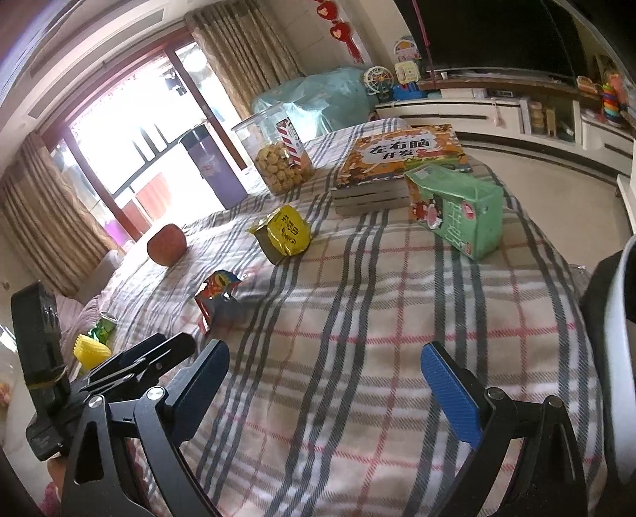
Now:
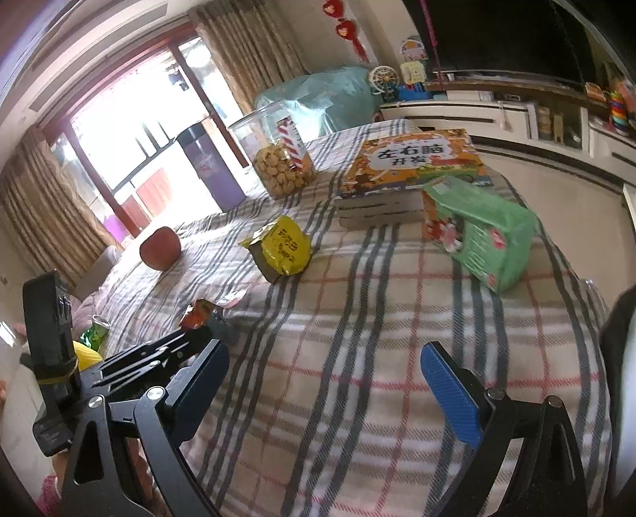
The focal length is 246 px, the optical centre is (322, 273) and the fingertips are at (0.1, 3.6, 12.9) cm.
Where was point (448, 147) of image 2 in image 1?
[434, 141]
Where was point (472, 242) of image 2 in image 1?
[449, 217]
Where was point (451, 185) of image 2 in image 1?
[431, 171]
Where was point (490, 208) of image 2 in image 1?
[463, 186]
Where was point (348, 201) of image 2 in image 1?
[342, 191]
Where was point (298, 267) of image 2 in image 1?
[299, 248]
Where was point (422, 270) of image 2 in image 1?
[408, 244]
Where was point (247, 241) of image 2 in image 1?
[253, 227]
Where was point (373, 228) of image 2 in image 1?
[366, 214]
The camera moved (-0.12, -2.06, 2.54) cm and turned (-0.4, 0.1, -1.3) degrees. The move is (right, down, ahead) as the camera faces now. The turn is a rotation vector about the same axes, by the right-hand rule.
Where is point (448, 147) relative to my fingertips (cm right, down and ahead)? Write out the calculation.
In image 1: (434, 141)
Lens distortion: too large to triangulate
Estimated depth: about 24.1 cm
Right of the camera: about 15.4 cm
Down from the camera: about -15.2 cm
Offset = (right, down, depth) - fingertips = (15.4, -15.2, 24.1) - (0.1, 3.6, 12.9) = (15.3, -18.8, 11.2) cm
Would closing now pinch that exact spot? no
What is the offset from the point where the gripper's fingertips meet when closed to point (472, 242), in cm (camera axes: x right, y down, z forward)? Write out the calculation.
In image 1: (449, 217)
Lens distortion: too large to triangulate
Estimated depth: about 13.8 cm
Right of the camera: about 9.7 cm
Down from the camera: about -2.0 cm
Offset = (right, down, depth) - fingertips = (9.7, -2.0, 13.8) - (0.1, 3.6, 12.9) = (9.6, -5.6, 0.9) cm
Would closing now pinch that exact spot? no
